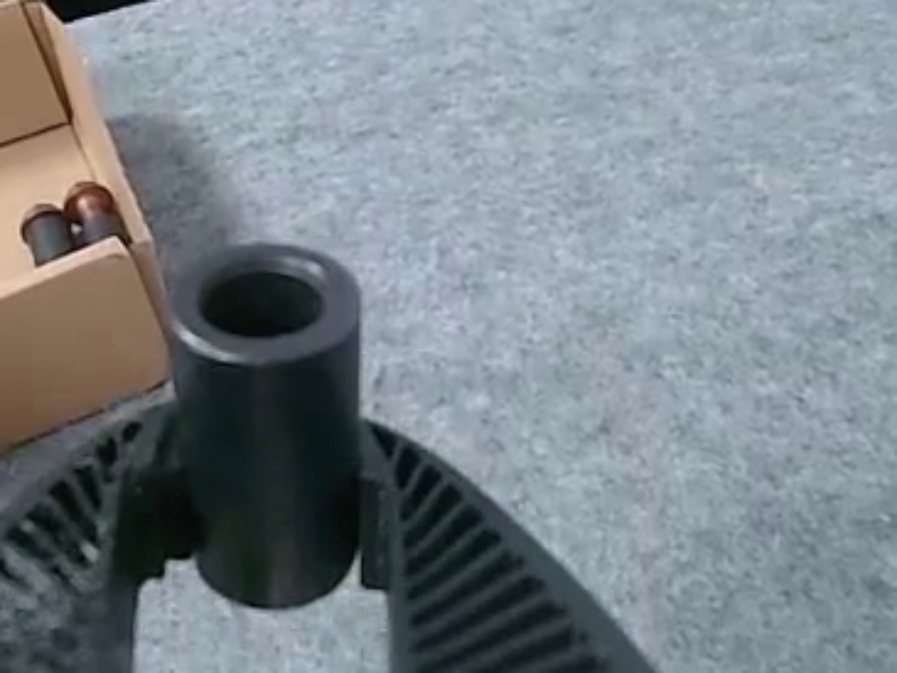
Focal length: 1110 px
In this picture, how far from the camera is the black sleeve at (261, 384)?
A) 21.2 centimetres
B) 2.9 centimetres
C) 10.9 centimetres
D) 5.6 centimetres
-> C) 10.9 centimetres
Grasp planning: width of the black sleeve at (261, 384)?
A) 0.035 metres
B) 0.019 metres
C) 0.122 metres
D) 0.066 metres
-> B) 0.019 metres
